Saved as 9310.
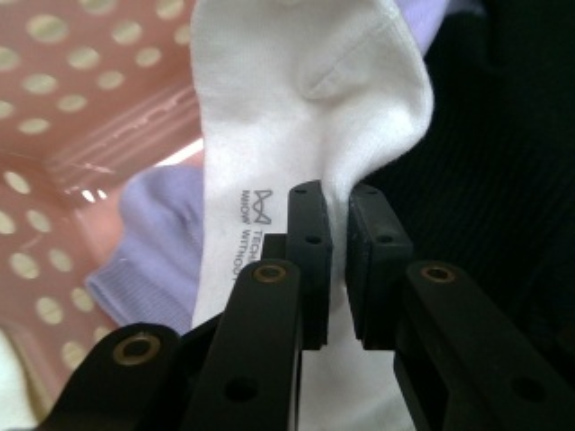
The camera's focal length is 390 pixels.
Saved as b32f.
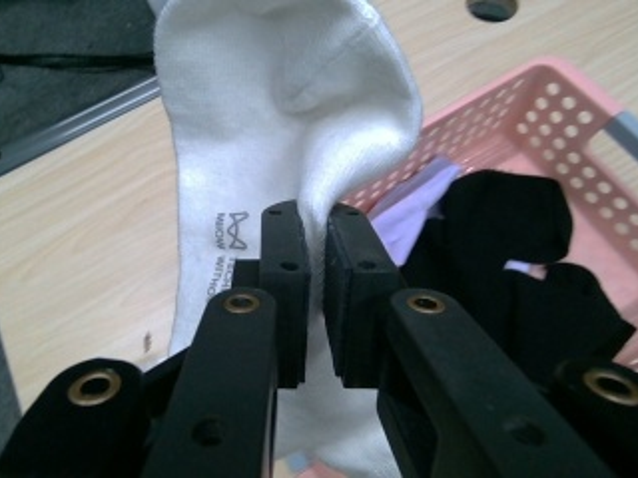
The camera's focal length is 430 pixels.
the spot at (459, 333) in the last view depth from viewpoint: 7.0 cm.
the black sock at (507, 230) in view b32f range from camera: 34.3 cm.
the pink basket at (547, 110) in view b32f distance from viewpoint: 34.0 cm.
